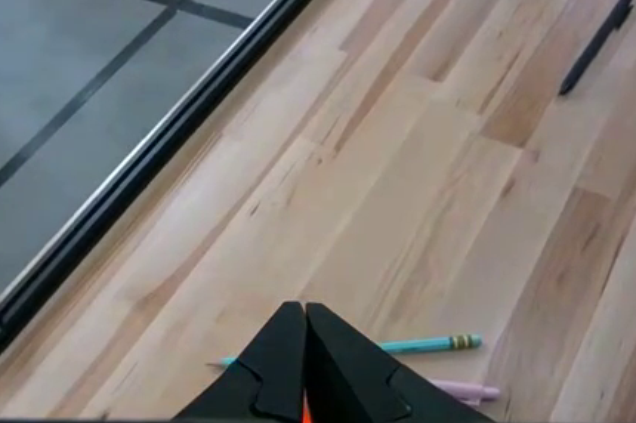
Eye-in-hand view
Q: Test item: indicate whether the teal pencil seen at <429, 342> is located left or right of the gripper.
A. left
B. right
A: B.
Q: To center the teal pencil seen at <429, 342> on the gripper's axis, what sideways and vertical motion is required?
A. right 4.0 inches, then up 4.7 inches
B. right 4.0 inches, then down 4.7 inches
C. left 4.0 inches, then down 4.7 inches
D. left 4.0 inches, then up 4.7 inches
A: B.
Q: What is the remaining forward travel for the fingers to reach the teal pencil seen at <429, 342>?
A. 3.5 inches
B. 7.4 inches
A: B.
